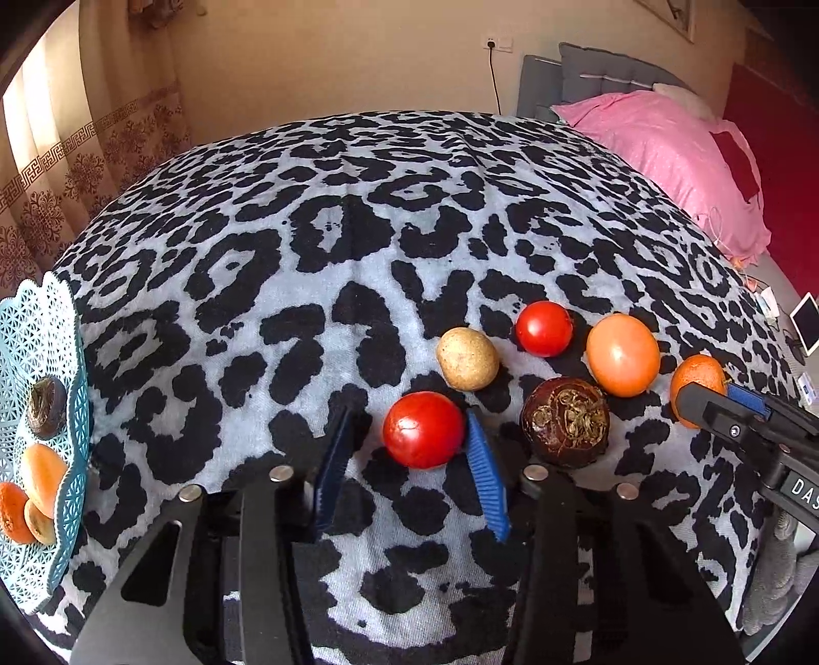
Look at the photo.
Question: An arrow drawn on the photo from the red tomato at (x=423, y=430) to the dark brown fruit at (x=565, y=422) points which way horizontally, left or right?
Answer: right

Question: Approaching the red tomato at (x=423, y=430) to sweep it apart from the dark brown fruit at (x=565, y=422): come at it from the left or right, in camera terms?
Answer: right

